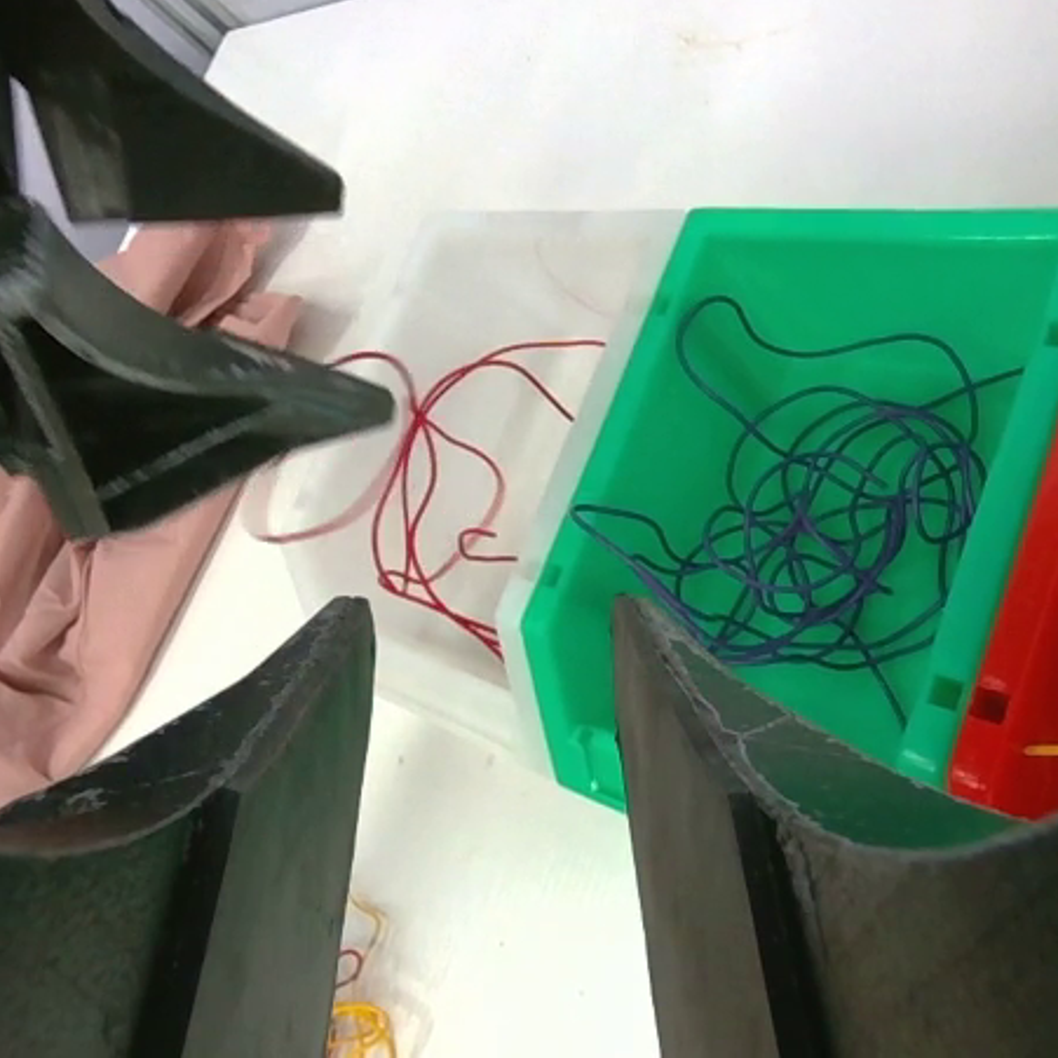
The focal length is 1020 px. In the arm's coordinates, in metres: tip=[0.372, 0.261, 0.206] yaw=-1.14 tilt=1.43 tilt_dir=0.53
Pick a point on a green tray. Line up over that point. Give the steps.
Green tray: pixel (974, 277)
Spot straight below the gripper: (874, 828)
Gap right in the image ≈ 0.067 m
Gap up in the image ≈ 0.126 m
Image right, in the arm's axes = (cos(yaw), sin(yaw)) = (cos(-1.14), sin(-1.14)) = (0.418, -0.909)
Image up, in the arm's axes = (-sin(yaw), cos(yaw)) = (0.909, 0.418)
Move = gap right × image right + gap up × image up = 0.067 × (0.418, -0.909) + 0.126 × (0.909, 0.418) = (0.143, -0.008) m
Goal = tip + move = (0.372, 0.261) + (0.143, -0.008) = (0.515, 0.253) m
Length of the move = √(0.143² + (-0.008)²) = 0.143 m
Lined up to begin with (within 0.02 m)? 0.143 ≥ 0.02, so no
